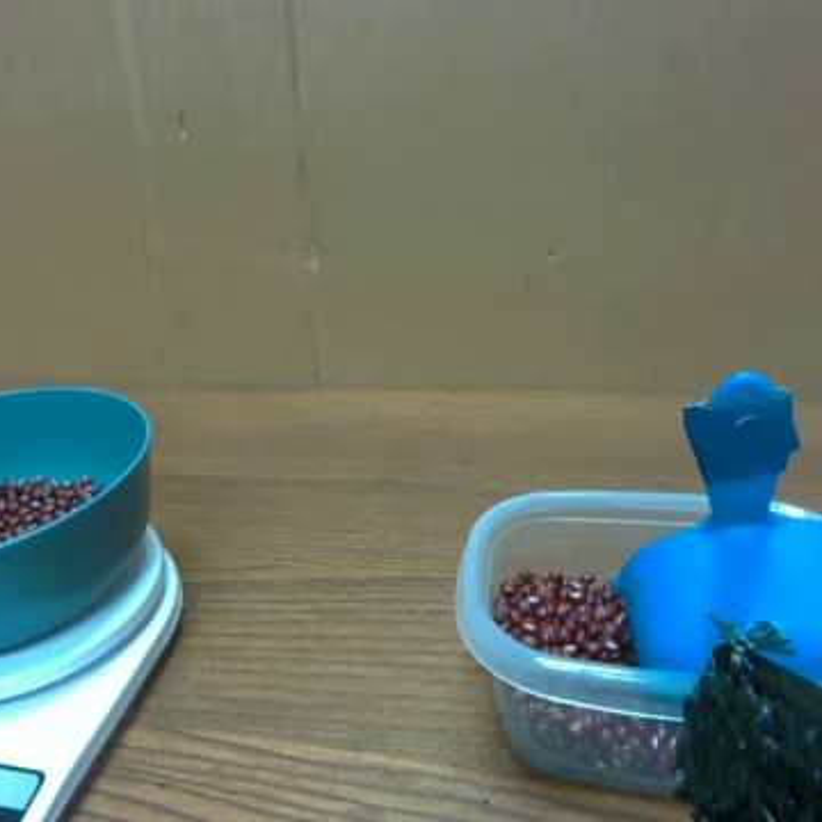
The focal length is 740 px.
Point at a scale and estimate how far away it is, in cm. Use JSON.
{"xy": [60, 686], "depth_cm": 31.8}
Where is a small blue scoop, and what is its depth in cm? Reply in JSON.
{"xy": [775, 569], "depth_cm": 23.8}
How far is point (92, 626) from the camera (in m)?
0.331
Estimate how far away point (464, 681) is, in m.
0.337
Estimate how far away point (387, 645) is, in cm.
36.2
